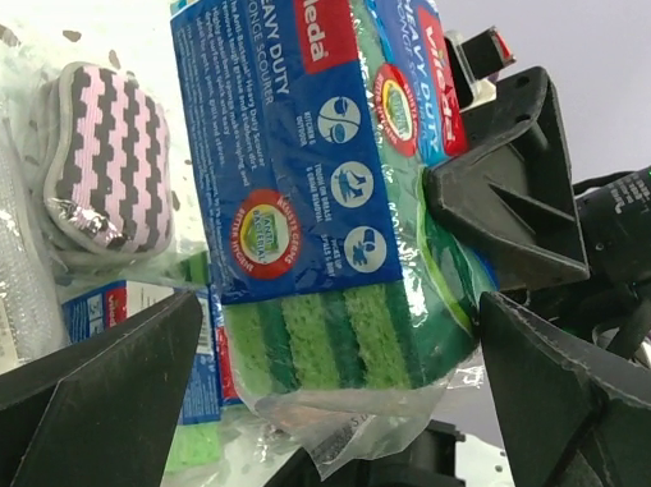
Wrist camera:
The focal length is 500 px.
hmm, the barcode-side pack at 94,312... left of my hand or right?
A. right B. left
B. left
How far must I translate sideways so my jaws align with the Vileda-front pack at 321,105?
3 mm to the left.
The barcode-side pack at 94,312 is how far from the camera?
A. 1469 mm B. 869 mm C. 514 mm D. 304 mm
D. 304 mm
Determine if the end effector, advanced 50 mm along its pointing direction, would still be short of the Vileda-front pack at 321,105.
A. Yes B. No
B. No
